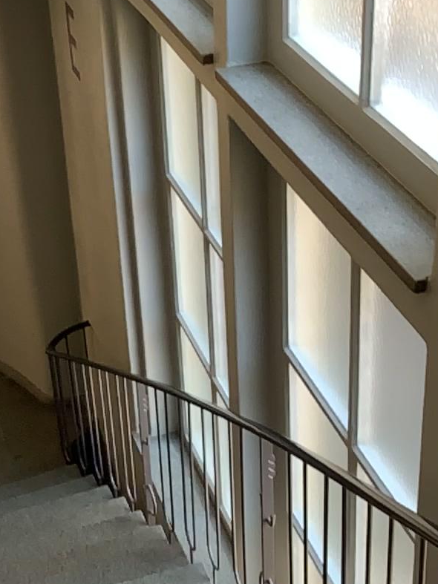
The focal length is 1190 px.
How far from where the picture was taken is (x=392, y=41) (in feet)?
10.3

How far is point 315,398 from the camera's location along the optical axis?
169 inches

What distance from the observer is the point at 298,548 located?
4.00 meters

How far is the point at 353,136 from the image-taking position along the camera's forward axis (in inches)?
135

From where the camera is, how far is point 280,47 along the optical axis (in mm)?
3944

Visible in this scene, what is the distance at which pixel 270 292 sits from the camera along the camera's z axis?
459 cm

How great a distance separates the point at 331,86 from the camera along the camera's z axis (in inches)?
142
